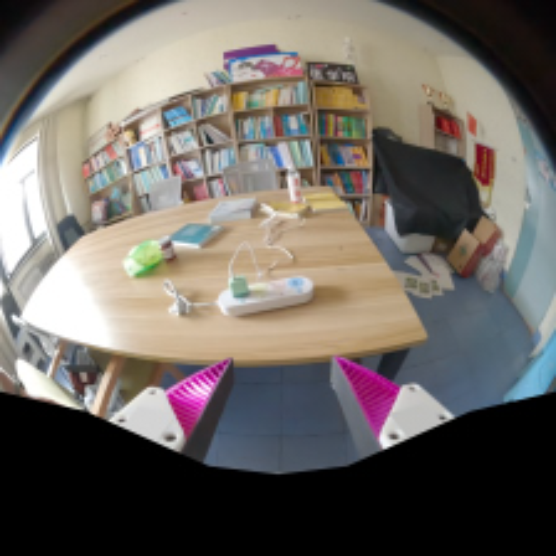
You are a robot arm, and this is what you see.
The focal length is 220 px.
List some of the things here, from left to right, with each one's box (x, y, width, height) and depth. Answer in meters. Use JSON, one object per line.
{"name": "green plastic bag", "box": [122, 241, 42, 37], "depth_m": 0.734}
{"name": "wooden bookshelf", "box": [122, 77, 250, 144], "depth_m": 2.314}
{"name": "gray chair", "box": [149, 176, 35, 35], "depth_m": 2.182}
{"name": "white cable", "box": [164, 278, 52, 37], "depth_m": 0.546}
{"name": "teal book", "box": [171, 223, 52, 25], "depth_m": 0.907}
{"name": "white power strip", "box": [218, 276, 95, 39], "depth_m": 0.519}
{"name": "gray chair", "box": [223, 159, 55, 35], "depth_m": 1.758}
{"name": "green charger", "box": [228, 276, 23, 22], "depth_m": 0.508}
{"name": "white bottle", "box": [285, 169, 18, 35], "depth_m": 0.987}
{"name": "black cloth cover", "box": [372, 129, 112, 109], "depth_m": 1.630}

